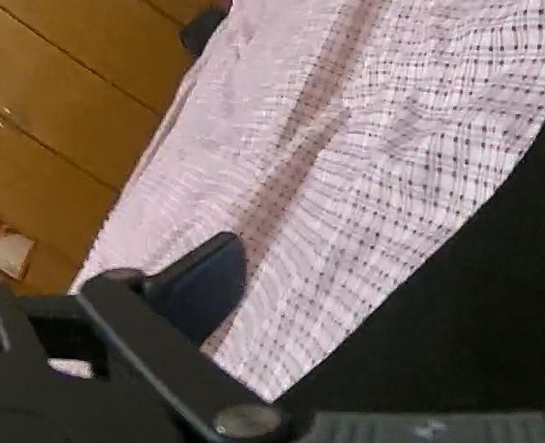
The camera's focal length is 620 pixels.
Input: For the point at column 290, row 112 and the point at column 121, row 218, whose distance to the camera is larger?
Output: The point at column 121, row 218
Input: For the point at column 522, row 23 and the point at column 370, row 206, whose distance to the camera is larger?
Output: The point at column 370, row 206
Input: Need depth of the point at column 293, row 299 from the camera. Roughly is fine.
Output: Approx. 30 cm
